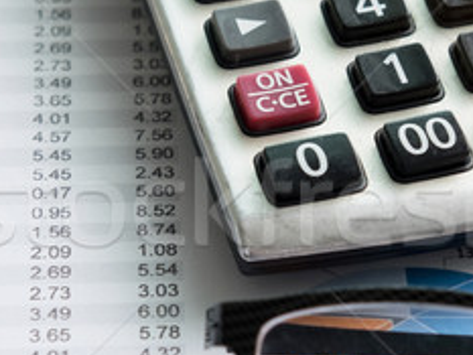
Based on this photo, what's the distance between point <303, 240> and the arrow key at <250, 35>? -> 36 millimeters
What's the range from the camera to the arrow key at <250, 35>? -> 278 millimeters
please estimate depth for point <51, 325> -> 270 millimeters
